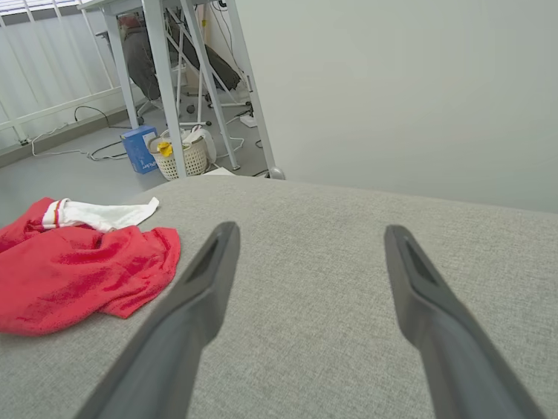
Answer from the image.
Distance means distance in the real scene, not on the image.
The Euclidean distance from the point at column 410, row 13 to the point at column 553, row 309 measures 41.5 centimeters.
Of the point at column 553, row 309 and the point at column 38, row 389, nearest the camera position is the point at column 553, row 309.
A string stretched from the point at column 504, row 199 to the point at column 48, row 107 would measure 284.8 centimeters.
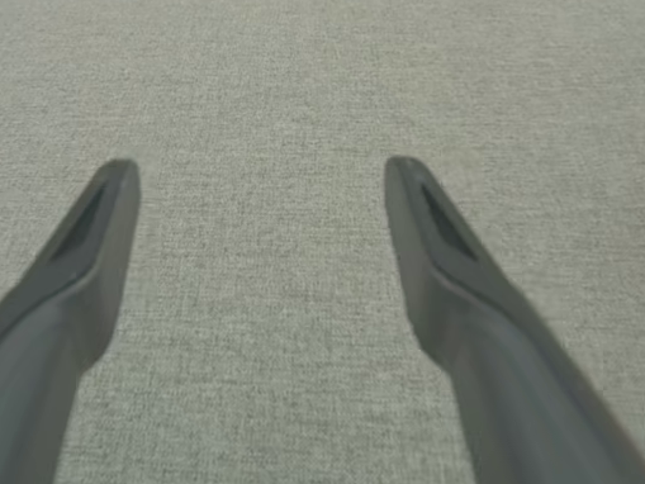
The Euclidean distance from the point at column 572, row 186 to the point at column 214, row 482 measures 15.0 centimeters.
Of the point at column 276, row 170 and the point at column 279, row 463, nearest the camera position is the point at column 279, row 463.
A string stretched from the point at column 350, row 418 to the point at column 246, row 128 would measure 12.0 centimeters.
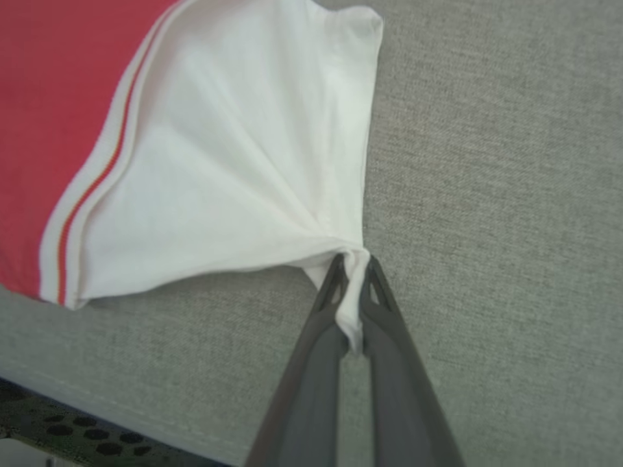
The Euclidean distance from the point at column 424, row 156 to the point at column 5, row 47 measures 18.1 centimeters.
A string stretched from the point at column 141, row 277 to the point at column 212, row 229 would measure 3.3 centimeters.
